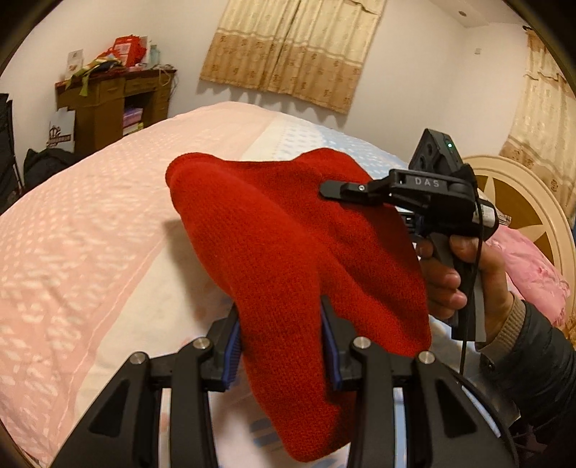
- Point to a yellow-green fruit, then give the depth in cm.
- I don't see a yellow-green fruit.
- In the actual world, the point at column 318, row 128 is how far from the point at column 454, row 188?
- 111.4cm
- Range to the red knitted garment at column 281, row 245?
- Its depth is about 11.1cm.
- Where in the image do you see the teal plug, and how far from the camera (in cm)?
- I don't see any teal plug in this image.
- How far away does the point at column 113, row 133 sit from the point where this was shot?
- Looks like 111.1cm.
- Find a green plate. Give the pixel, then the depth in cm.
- I don't see any green plate in this image.
